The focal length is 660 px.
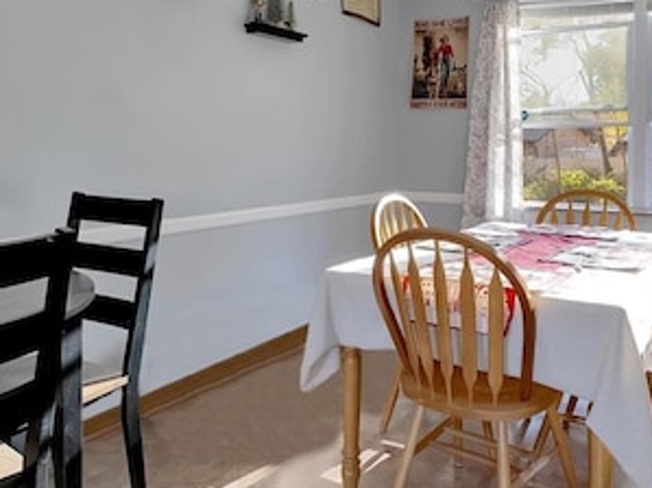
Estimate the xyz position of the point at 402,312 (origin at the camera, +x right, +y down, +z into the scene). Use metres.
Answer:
(0.21, 0.18, 1.85)

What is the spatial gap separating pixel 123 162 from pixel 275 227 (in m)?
1.08

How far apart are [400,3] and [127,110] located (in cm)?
246

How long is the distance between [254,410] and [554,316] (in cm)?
166

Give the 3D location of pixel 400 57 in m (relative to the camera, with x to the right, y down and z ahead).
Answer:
(0.53, -1.32, 4.52)

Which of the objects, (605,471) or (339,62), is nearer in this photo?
(605,471)

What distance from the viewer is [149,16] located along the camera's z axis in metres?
2.79

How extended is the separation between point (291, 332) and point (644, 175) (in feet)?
7.38

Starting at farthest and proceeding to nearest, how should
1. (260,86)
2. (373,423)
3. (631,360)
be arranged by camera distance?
(260,86) > (373,423) > (631,360)

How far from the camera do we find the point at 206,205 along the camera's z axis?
3187mm

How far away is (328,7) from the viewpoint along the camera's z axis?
385 centimetres

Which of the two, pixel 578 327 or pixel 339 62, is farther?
pixel 339 62

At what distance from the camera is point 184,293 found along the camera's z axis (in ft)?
10.2

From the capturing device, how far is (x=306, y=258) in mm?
3939

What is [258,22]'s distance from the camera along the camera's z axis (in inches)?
128

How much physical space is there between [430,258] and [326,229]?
1816mm

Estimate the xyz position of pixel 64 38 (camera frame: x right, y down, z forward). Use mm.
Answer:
(-978, -781, 2478)

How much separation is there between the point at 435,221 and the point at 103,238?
2460 mm

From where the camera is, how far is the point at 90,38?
2.57m

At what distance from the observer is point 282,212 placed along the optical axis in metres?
3.68

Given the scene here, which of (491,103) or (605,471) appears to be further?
(491,103)

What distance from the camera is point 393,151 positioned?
4.62 meters

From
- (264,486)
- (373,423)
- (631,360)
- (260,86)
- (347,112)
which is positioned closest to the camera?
(631,360)
